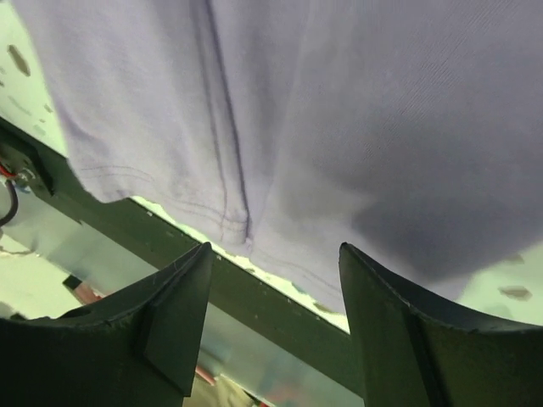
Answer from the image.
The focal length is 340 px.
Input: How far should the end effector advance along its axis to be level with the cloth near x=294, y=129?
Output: Approx. 31 millimetres.
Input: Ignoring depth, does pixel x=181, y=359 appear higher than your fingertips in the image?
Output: No.
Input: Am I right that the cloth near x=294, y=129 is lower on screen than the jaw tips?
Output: No.
